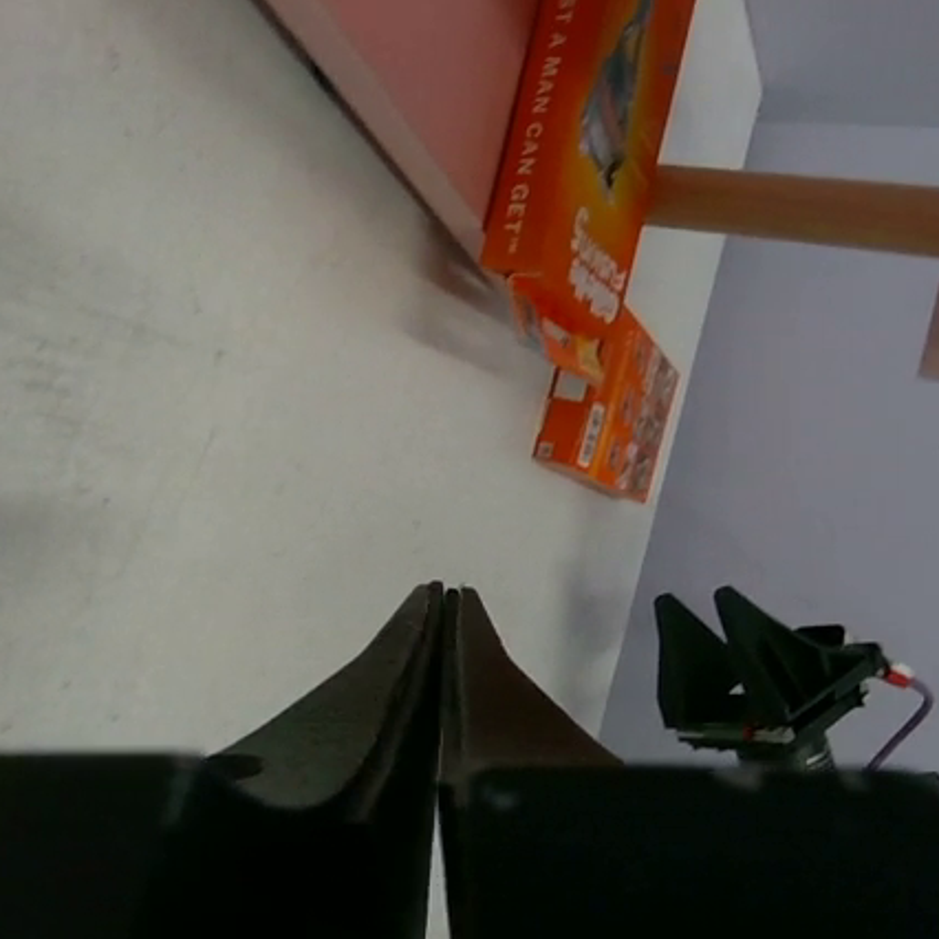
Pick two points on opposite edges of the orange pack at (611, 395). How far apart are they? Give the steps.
True span ≈ 9.9 cm
Edges: (588, 481), (634, 315)
Apparent span = √((634 - 588)² + (481 - 315)²) = 172 px
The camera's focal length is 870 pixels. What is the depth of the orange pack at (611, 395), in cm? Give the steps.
Distance = focal length × true span / apparent span = 870 × 9.9 / 172 = 50.1 cm
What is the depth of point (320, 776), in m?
0.071
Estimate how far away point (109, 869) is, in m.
0.031
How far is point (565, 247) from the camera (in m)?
0.318
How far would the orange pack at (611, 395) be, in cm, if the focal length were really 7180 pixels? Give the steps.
Distance = focal length × true span / apparent span = 7180 × 9.9 / 172 = 413.3 cm
